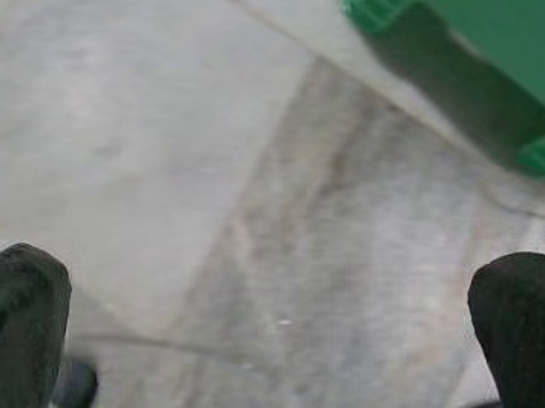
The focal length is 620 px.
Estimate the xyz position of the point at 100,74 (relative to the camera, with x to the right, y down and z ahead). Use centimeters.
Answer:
(-18.6, -14.0, 66.9)

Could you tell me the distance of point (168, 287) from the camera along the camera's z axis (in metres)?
0.647

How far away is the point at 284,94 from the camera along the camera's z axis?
70.9 centimetres

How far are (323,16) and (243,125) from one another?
0.536 ft

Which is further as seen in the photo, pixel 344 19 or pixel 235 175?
pixel 344 19

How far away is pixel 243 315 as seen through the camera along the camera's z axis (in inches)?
25.92

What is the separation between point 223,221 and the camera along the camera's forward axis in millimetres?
670

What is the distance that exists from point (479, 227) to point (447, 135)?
4.40 inches

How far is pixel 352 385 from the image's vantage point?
67.3 cm

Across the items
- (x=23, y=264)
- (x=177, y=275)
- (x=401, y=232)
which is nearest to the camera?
(x=23, y=264)

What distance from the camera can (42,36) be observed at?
0.664 meters

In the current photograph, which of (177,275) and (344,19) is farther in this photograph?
(344,19)

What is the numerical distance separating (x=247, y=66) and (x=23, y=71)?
0.798 feet

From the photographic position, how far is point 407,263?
2.317 ft

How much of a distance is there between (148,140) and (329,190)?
20.6 cm

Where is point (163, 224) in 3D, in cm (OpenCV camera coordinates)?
(-11.6, 2.2, 65.6)

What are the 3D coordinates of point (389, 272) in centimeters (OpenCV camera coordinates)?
(12.8, 7.6, 70.0)

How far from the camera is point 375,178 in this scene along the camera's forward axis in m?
0.715

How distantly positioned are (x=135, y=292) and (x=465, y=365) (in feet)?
1.221

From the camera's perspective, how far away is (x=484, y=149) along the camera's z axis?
0.749m

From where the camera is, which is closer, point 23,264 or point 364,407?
point 23,264

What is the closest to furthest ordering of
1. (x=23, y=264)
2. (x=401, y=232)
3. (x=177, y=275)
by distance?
(x=23, y=264) → (x=177, y=275) → (x=401, y=232)

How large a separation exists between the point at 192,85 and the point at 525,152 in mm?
383
